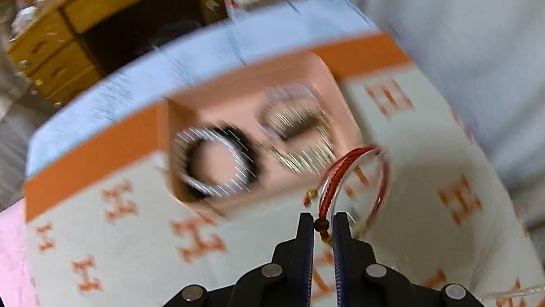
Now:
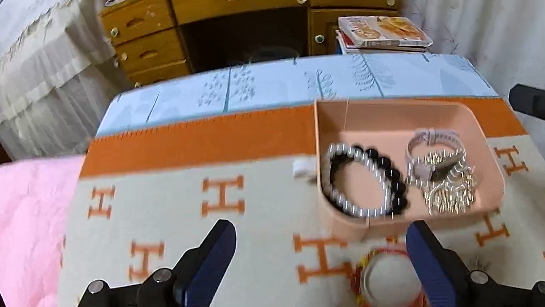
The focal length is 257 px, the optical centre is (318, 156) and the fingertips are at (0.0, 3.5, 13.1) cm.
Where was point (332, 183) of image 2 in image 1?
[189, 171]
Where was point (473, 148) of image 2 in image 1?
[328, 98]
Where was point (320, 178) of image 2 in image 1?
[170, 171]
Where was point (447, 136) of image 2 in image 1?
[299, 92]
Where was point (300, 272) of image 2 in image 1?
[184, 254]
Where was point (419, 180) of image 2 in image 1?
[274, 145]
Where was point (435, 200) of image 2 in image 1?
[290, 162]
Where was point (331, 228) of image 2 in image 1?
[199, 211]
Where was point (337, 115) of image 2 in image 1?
[189, 102]
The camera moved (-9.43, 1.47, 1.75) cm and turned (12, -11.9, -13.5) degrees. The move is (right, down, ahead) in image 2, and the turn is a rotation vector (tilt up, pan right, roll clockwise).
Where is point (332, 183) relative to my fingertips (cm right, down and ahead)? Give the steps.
Same point in image 1: (189, 171)
Lens distortion: too large to triangulate
Depth ≈ 24.0 cm
Right of the camera = (x - centre x) × depth / focal length = (332 - 318) × 24.0 / 257 = 1.3 cm
Down from the camera = (y - centre y) × depth / focal length = (183 - 156) × 24.0 / 257 = 2.5 cm
From the fingertips = (right, down, depth) - fingertips = (1.3, 2.5, 24.0) - (0.0, 3.5, 13.1) = (1.3, -1.0, 10.9) cm
Between the fingers? no
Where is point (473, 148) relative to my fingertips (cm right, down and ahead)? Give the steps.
Same point in image 1: (328, 98)
Lens distortion: too large to triangulate
Depth ≈ 24.2 cm
Right of the camera ≈ 16.9 cm
Down from the camera ≈ -0.9 cm
From the fingertips = (right, down, depth) - fingertips = (16.9, -0.9, 24.2) - (0.0, 3.5, 13.1) = (16.9, -4.4, 11.1) cm
Between the fingers? no
